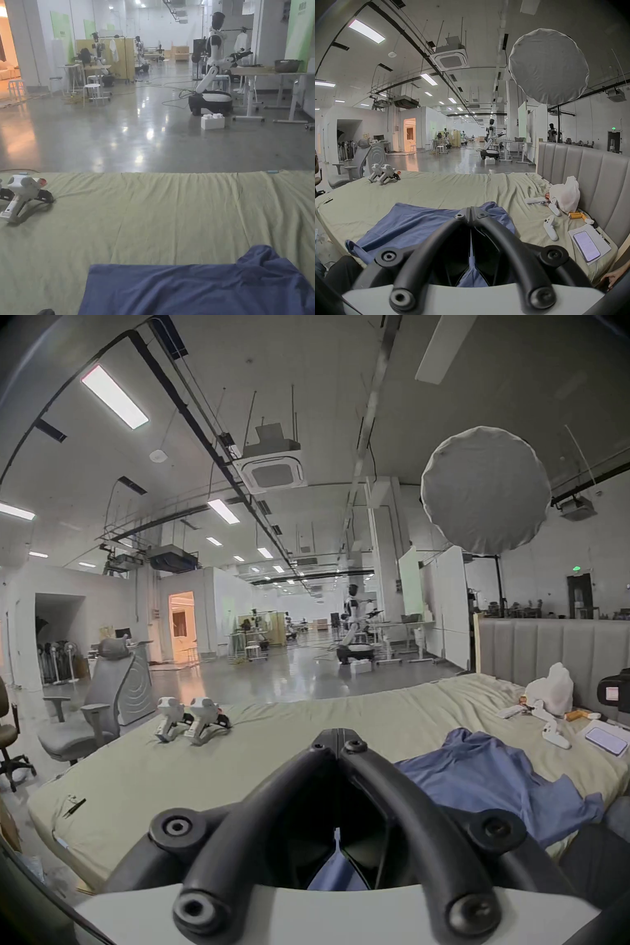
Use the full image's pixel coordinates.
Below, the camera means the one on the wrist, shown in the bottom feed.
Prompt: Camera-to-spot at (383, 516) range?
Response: The spot at (383, 516) sits about 5.91 m away.

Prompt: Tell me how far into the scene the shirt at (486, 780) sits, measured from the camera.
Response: Roughly 0.39 m from the viewpoint.

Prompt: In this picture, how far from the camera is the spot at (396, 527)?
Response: Estimated at 5.92 m.

